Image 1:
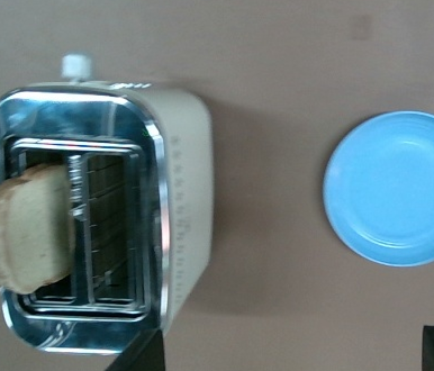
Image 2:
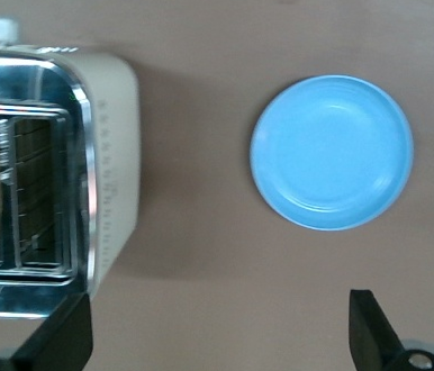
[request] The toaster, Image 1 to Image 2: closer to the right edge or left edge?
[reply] left edge
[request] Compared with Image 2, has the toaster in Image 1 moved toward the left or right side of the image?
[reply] right
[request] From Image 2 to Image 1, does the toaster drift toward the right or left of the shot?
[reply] right
